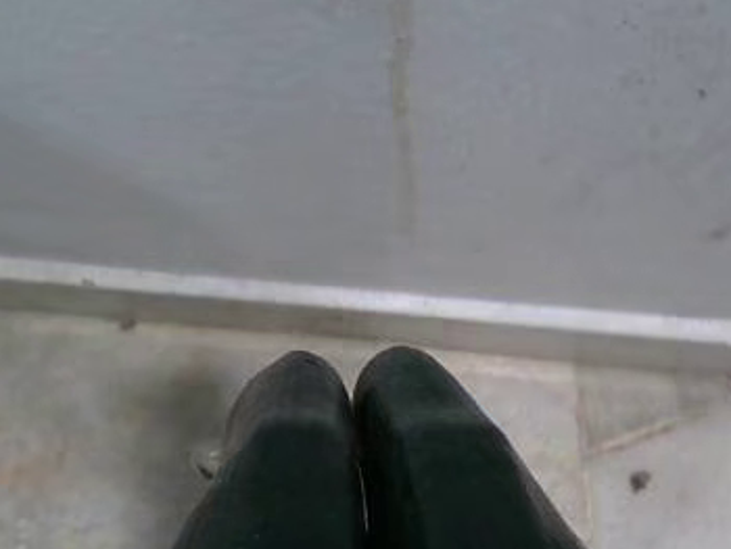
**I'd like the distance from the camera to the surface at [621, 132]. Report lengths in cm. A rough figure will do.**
42

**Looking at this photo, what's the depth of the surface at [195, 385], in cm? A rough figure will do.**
72

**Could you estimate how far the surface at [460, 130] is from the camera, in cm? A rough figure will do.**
43

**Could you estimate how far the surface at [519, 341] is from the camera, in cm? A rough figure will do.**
69

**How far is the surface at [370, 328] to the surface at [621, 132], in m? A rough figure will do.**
0.32

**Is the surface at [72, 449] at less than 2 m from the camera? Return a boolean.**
True

